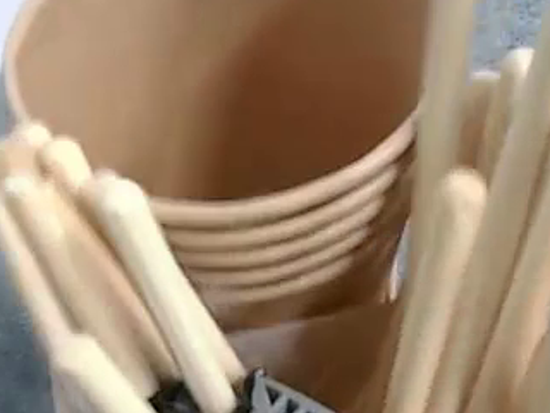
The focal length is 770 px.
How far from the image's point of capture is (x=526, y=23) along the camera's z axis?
0.372 meters

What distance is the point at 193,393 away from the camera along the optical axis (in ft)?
0.417

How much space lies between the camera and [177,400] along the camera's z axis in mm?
125

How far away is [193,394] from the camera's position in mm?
127

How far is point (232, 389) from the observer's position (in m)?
0.131
